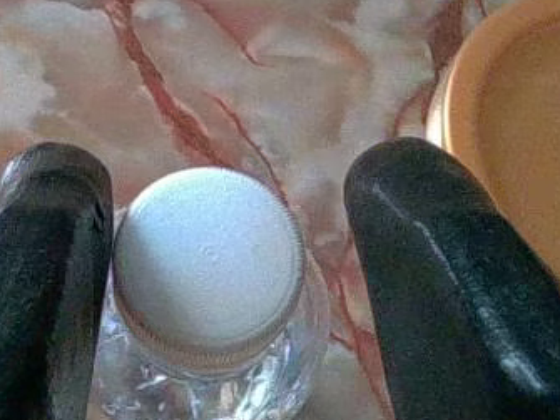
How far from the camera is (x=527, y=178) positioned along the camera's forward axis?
193 mm

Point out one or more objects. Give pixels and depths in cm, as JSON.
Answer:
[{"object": "cap", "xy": [209, 256], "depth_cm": 9.7}]

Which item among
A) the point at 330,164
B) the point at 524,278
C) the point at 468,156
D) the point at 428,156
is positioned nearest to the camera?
the point at 524,278

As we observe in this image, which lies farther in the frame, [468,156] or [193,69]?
[193,69]

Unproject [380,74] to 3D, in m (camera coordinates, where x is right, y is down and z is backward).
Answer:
(0.037, -0.051, -0.261)

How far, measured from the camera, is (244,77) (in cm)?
25.1

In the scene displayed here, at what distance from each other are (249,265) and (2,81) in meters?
0.177

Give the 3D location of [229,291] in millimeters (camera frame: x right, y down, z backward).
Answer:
(-7, 11, -96)

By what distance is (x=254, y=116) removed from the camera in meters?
0.244

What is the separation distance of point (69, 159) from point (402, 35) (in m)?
0.206

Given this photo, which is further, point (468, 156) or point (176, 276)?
point (468, 156)

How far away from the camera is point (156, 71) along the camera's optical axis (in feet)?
0.810

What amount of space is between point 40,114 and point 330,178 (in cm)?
10.4

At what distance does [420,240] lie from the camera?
76mm

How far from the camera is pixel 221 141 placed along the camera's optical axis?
0.238 meters

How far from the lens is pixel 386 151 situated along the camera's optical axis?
95mm

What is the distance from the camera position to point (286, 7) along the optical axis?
0.267 m
